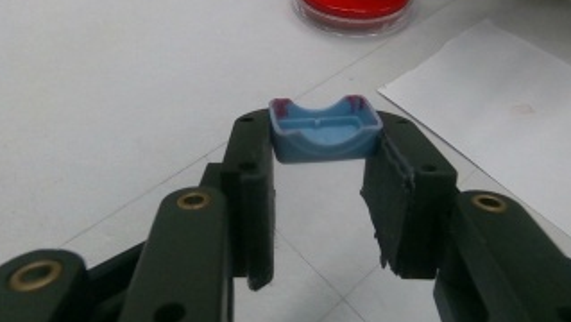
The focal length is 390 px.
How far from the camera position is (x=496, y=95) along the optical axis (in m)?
0.215

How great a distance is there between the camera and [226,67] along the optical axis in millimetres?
228

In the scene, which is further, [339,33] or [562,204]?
[339,33]

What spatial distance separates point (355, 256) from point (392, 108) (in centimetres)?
9.0

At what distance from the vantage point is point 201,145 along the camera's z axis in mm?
192

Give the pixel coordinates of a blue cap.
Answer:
(324, 129)

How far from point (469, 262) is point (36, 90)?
0.231m

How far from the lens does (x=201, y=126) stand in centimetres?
20.1

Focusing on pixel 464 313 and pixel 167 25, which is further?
pixel 167 25

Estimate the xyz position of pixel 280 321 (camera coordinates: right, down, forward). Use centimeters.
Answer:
(-0.2, 6.0, 14.1)

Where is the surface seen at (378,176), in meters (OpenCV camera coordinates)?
(0.024, 0.004, 0.099)

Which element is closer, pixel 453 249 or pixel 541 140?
pixel 453 249

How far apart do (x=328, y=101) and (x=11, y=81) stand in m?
0.176

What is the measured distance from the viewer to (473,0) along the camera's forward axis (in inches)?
10.73

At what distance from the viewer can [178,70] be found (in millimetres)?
227

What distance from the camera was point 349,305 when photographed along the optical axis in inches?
5.70

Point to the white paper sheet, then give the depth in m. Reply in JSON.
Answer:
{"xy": [559, 135], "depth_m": 0.197}

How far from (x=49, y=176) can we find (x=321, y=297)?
0.445 feet

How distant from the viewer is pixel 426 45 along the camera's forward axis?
241mm
